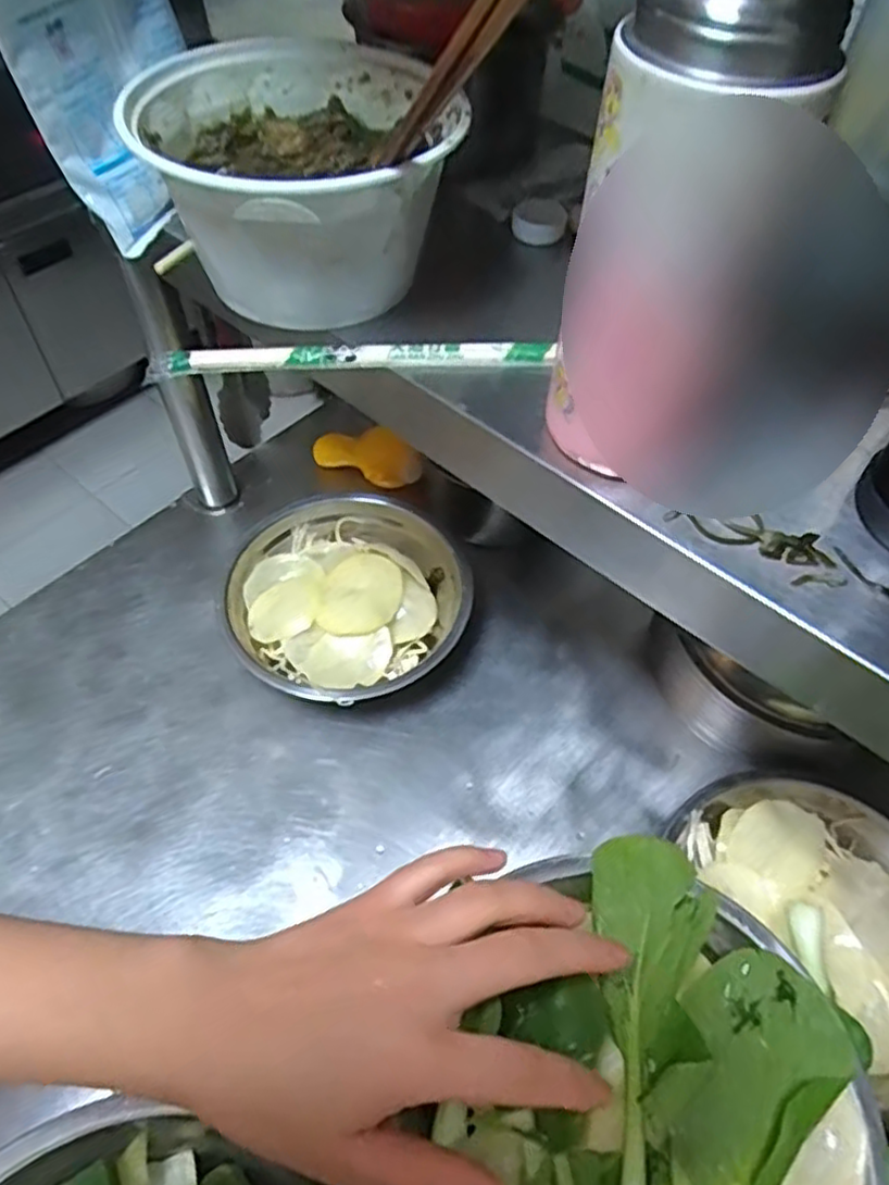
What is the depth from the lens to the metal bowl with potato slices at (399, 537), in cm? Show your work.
Edges: (218, 604), (473, 602)
Physical size parallel to the image plane ≈ 21.1 cm
Size in pixels = √((473 − 218)² + (604 − 602)²) = 255 px
Focal length ≈ 750 px
Depth = focal length × physical size ÷ size in pixels = 750 × 21.1 ÷ 255 = 62.1 cm
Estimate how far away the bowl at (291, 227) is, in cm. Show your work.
Edges: (112, 120), (471, 120)
Physical size parallel to the image plane ≈ 18.5 cm
Size in pixels = 471 − 112 = 359 px
Depth = focal length × physical size ÷ size in pixels = 750 × 18.5 ÷ 359 = 38.6 cm
